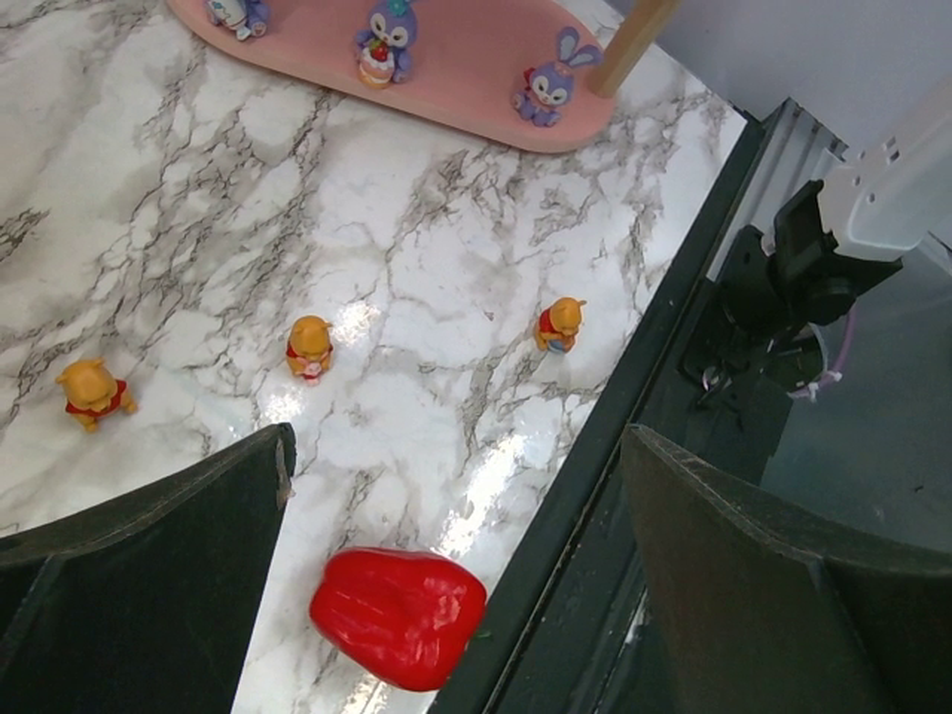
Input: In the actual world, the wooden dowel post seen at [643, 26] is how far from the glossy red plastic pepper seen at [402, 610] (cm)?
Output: 47.2 cm
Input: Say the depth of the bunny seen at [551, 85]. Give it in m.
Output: 0.459 m
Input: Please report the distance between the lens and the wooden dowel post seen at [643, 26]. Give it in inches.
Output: 18.6 in
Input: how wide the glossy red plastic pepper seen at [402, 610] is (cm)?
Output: 8.5 cm
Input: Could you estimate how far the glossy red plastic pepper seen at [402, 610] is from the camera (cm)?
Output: 30.7 cm
